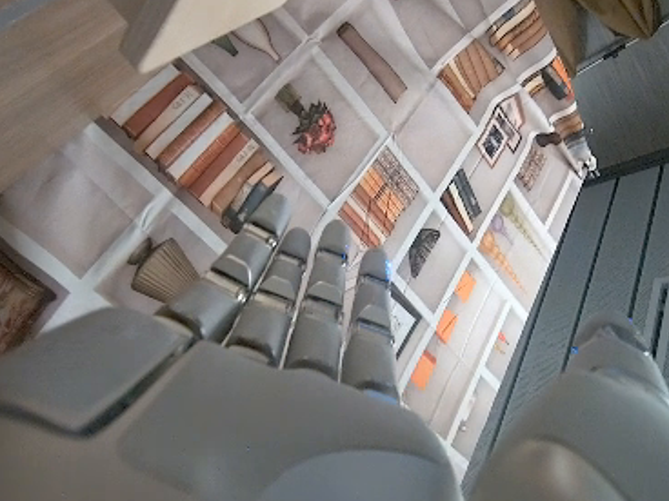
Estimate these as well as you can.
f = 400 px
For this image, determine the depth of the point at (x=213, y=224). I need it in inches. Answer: 23.7 inches
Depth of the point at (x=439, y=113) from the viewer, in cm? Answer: 90.1 centimetres
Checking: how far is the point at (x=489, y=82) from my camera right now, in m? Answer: 1.039 metres
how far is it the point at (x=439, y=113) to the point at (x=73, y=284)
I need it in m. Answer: 0.750 metres
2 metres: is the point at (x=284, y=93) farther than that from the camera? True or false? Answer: False
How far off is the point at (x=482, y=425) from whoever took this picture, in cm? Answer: 85.1 centimetres
